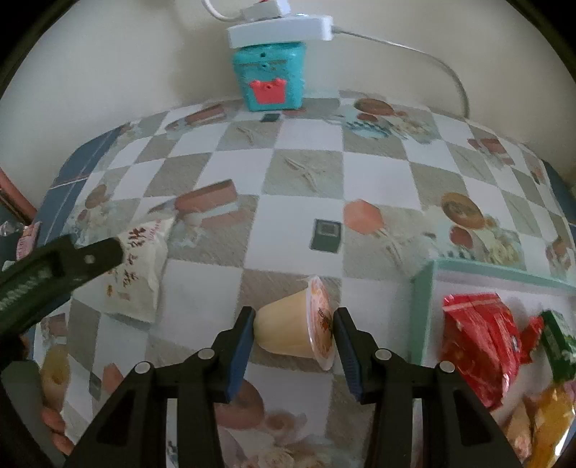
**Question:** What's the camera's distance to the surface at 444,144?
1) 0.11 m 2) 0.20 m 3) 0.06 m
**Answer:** 2

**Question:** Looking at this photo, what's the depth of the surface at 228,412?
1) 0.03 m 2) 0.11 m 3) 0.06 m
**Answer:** 2

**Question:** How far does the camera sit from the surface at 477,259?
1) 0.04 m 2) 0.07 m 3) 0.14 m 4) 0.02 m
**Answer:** 3

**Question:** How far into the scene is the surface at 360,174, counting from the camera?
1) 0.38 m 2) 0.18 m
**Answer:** 2

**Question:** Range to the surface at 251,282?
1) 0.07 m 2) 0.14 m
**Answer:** 2

